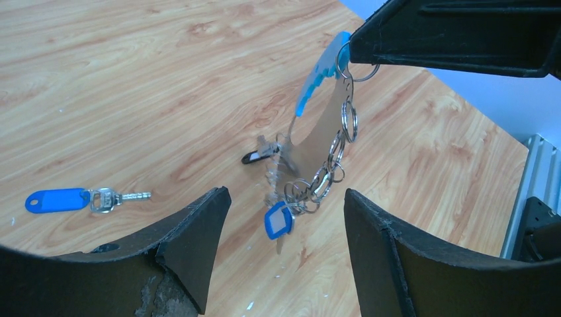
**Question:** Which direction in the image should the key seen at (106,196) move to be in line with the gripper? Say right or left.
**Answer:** right

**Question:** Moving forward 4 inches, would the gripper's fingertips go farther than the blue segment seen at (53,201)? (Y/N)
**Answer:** Y

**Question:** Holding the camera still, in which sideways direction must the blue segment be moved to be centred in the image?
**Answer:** right

